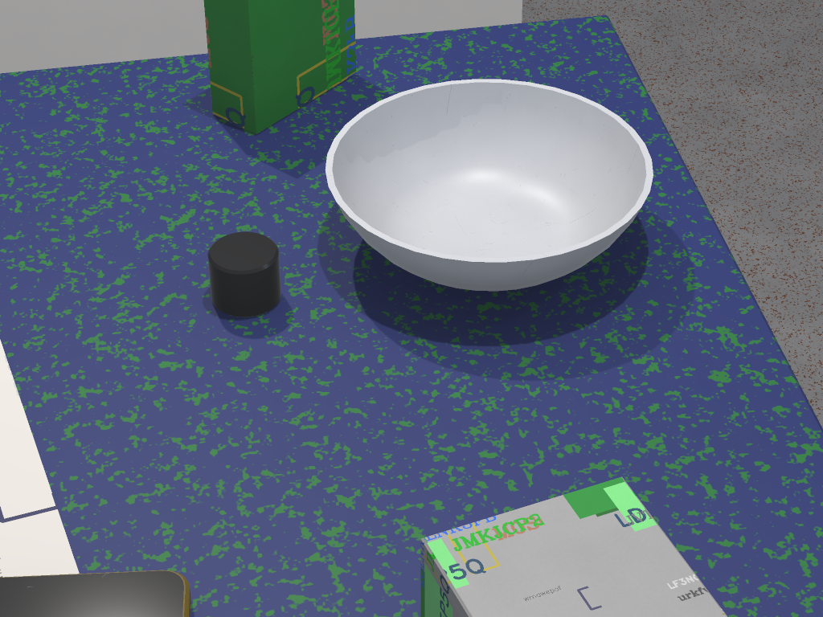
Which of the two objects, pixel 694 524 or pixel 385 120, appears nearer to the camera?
pixel 694 524

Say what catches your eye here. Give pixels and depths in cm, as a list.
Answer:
- cylinder (244, 274): 84.0 cm

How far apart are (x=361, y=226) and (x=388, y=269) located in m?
0.050

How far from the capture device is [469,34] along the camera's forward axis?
41.08 inches

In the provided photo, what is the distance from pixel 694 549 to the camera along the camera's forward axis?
744 mm

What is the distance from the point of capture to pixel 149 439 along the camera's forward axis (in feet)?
2.605

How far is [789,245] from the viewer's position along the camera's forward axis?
2007 mm

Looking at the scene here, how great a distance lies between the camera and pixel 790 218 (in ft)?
6.704

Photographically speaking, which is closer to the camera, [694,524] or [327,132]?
[694,524]

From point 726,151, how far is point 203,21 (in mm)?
979

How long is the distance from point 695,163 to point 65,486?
1438 millimetres

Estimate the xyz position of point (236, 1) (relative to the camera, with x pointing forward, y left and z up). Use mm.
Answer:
(928, 81, 143)

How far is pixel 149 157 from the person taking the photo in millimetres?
953

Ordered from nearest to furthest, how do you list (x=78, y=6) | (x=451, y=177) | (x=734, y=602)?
(x=734, y=602), (x=451, y=177), (x=78, y=6)

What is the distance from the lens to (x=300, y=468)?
78.0 centimetres

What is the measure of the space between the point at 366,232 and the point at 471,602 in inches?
9.56

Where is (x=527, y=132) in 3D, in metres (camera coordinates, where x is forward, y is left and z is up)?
(0.927, -0.054, 0.082)

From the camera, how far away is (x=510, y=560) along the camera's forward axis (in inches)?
25.51
